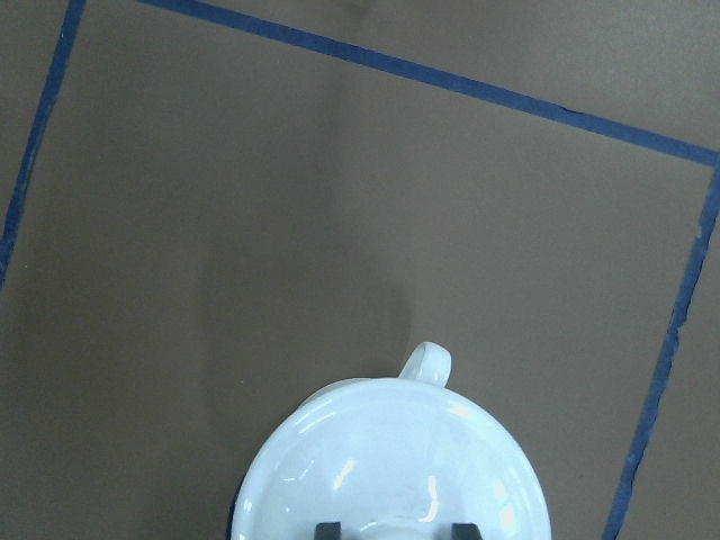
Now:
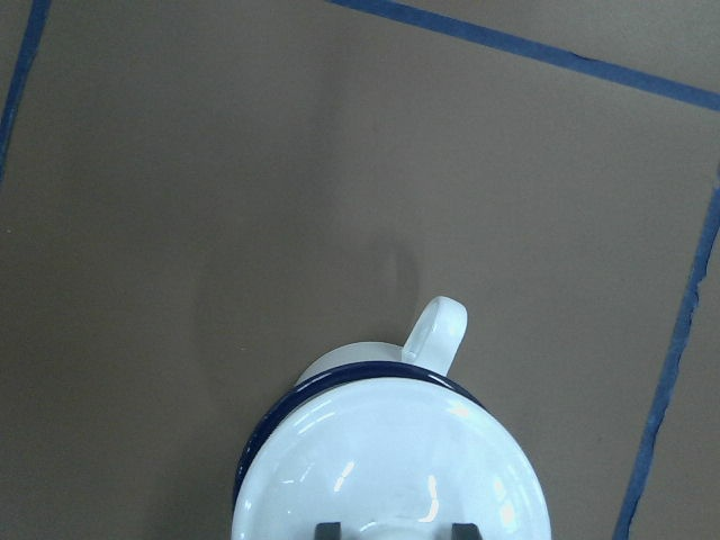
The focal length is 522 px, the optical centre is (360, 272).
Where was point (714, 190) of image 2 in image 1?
[696, 239]
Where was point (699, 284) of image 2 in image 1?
[679, 328]
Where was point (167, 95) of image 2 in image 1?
[176, 140]
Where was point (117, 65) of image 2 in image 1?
[131, 112]
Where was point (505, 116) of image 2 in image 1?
[496, 165]
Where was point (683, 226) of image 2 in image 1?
[665, 273]
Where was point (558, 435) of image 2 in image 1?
[541, 471]
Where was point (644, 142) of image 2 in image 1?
[628, 192]
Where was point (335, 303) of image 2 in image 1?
[331, 339]
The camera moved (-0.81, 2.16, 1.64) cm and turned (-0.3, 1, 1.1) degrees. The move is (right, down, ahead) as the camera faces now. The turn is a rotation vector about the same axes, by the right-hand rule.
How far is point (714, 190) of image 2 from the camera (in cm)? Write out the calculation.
Match in image 1: (696, 239)
Lens distortion: small
Without the rotation = (696, 239) rotated by (0.3, -1, -1.1) degrees = (683, 230)
Disparity in y = 230 − 190 = 40 px
Pixels from centre = 230 − 272 = -42 px
Depth = (focal length × move down − pixels from centre × move ahead) / disparity = (522 × 2.16 − (-42) × 1.64) / 40 = (1127.52 − (-68.88)) / 40 = 1196.4 / 40 = 29.9 cm
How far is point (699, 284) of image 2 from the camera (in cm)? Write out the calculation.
Match in image 1: (679, 328)
Lens distortion: small
Without the rotation = (679, 328) rotated by (0.3, -1, -1.1) degrees = (667, 319)
Disparity in y = 319 − 284 = 35 px
Pixels from centre = 319 − 272 = 47 px
Depth = (focal length × move down − pixels from centre × move ahead) / disparity = (522 × 2.16 − 47 × 1.64) / 35 = (1127.52 − 77.08) / 35 = 1050.44 / 35 = 30.0 cm
